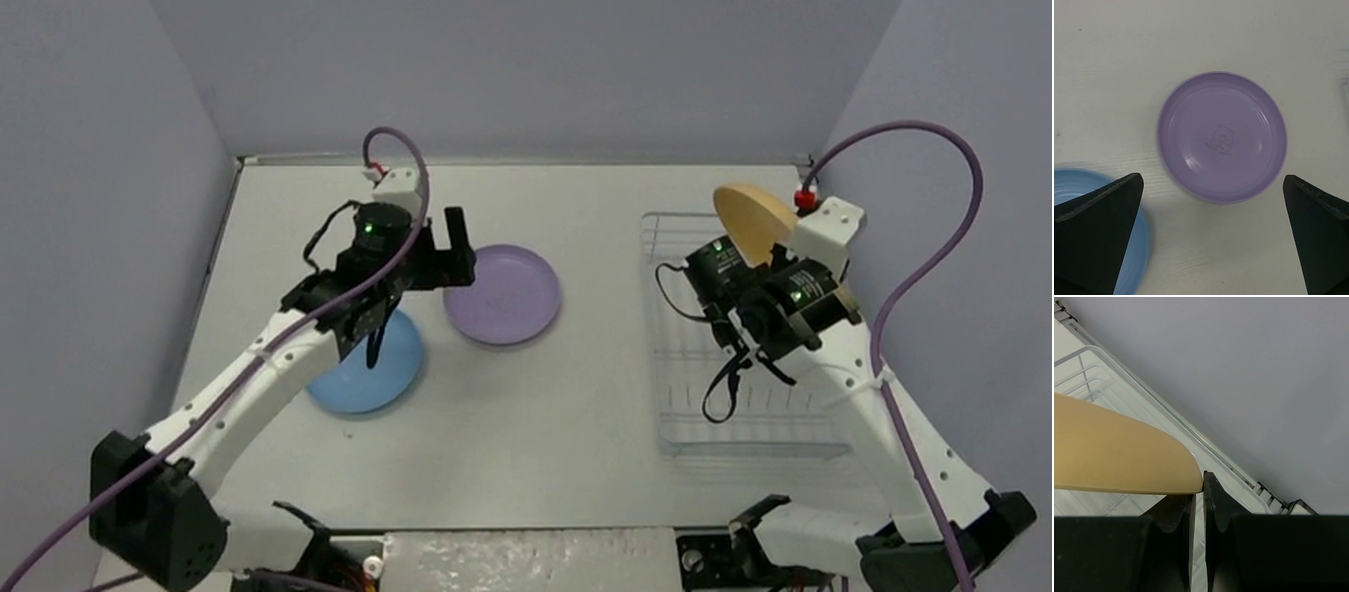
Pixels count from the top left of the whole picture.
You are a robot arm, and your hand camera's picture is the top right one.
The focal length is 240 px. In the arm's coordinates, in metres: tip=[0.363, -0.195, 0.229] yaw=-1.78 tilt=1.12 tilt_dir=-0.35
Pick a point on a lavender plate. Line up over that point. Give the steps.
Lavender plate: pixel (1221, 138)
Where the gripper would land: (1178, 193)
Offset right in the picture ≈ 0.062 m
Offset up in the picture ≈ 0.085 m
Picture right, in the arm's axes = (cos(yaw), sin(yaw)) = (cos(-1.78), sin(-1.78)) = (-0.208, -0.978)
Picture up, in the arm's axes = (-sin(yaw), cos(yaw)) = (0.978, -0.208)
Move = offset right × picture right + offset up × picture up = 0.062 × (-0.208, -0.978) + 0.085 × (0.978, -0.208) = (0.070, -0.078) m
New position = tip + move = (0.363, -0.195) + (0.070, -0.078) = (0.433, -0.273) m
Length of the move = √(0.070² + (-0.078)²) = 0.105 m
Already lined up (within 0.02 m)? 0.105 ≥ 0.02, so no
